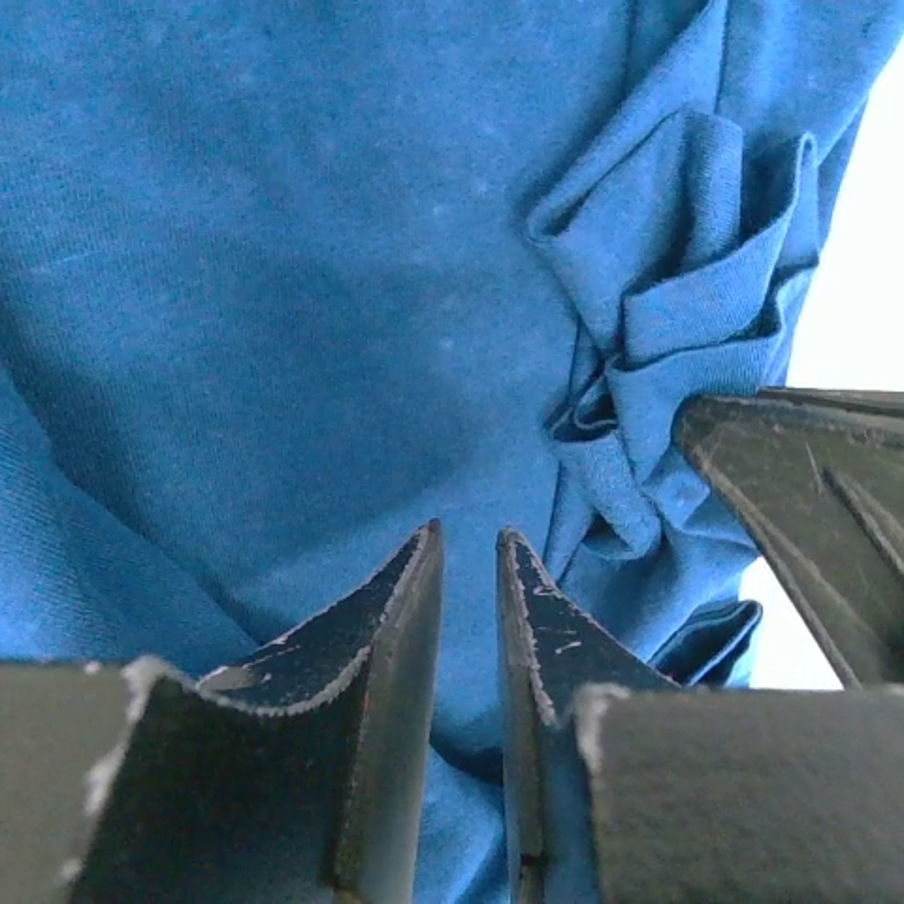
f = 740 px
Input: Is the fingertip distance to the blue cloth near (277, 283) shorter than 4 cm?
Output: no
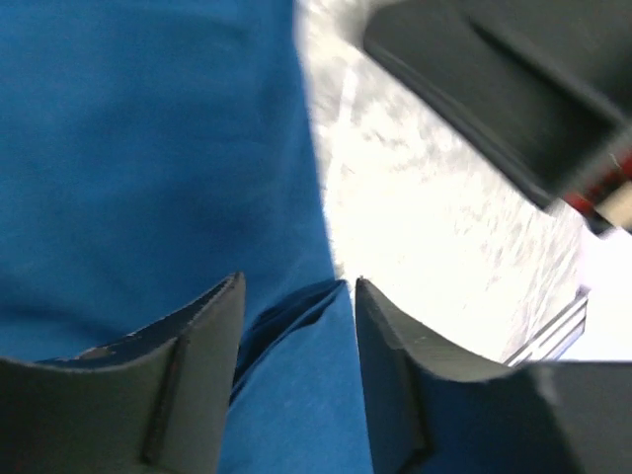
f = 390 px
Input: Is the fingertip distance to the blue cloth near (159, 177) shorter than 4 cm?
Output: no
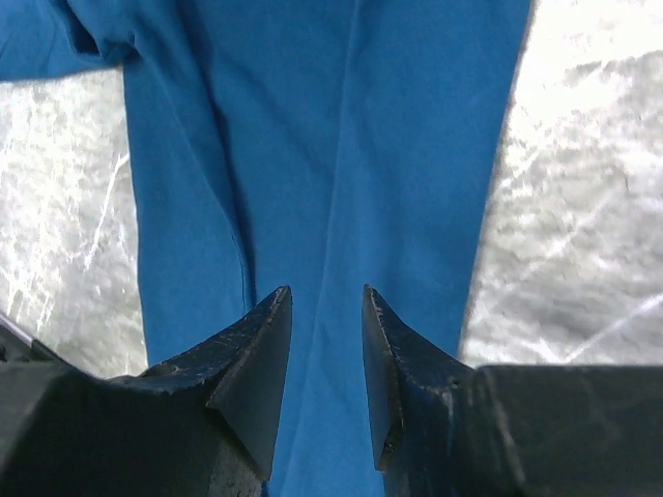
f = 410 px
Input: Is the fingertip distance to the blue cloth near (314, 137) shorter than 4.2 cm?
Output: no
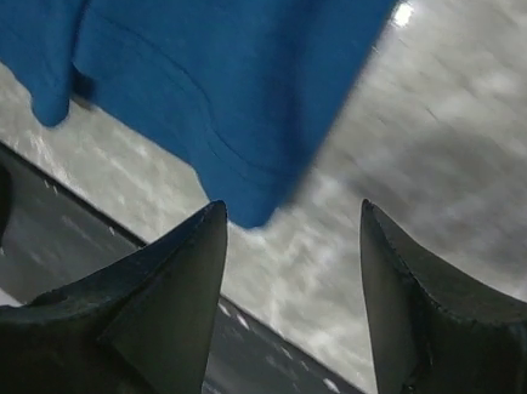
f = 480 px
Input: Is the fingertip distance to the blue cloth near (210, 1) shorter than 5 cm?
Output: no
